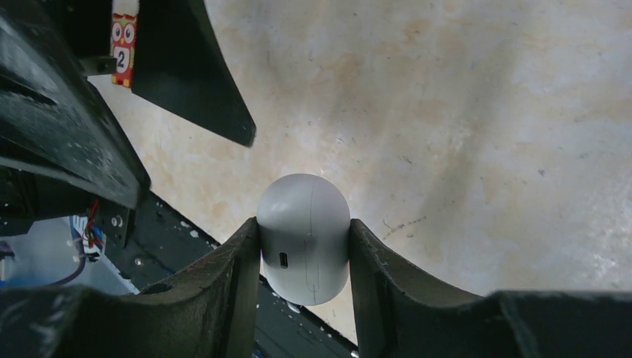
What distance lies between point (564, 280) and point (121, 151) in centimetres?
20.5

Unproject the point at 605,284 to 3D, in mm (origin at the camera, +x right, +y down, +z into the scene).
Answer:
(139, 50, 153)

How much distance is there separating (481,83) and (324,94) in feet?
0.323

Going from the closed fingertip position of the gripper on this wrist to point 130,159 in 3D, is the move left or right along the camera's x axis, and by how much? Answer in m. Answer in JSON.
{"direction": "left", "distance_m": 0.053}

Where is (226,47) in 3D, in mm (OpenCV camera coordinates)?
(-75, -112, 270)

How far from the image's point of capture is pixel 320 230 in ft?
0.411

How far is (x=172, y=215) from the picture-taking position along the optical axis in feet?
1.086

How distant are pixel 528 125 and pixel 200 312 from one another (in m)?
0.174

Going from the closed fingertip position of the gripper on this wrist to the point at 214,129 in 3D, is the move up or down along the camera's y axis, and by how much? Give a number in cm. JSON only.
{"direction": "up", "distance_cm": 4.8}

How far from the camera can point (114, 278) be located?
0.402 meters

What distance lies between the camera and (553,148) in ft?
0.521

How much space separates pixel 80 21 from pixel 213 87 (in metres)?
0.065

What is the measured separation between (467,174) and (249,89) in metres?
0.176

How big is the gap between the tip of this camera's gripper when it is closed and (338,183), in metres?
0.082

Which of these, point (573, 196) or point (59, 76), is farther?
point (573, 196)

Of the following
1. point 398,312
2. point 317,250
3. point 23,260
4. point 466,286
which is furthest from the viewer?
point 23,260

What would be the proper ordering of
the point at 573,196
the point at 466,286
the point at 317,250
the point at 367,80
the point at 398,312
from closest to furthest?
the point at 398,312, the point at 317,250, the point at 573,196, the point at 466,286, the point at 367,80

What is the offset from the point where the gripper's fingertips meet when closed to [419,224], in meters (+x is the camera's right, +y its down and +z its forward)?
(0.067, 0.006, 0.049)

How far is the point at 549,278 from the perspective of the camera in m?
0.165

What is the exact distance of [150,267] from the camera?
1.150 ft

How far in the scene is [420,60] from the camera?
189 mm

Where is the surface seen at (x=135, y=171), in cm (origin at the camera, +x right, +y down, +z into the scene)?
(-5.6, -0.3, 9.9)

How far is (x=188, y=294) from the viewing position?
0.068 meters

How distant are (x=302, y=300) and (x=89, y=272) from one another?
43.4 cm

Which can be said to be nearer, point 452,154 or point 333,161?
point 452,154

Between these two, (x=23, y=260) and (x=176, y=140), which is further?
(x=23, y=260)

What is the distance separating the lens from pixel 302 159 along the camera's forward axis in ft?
0.788
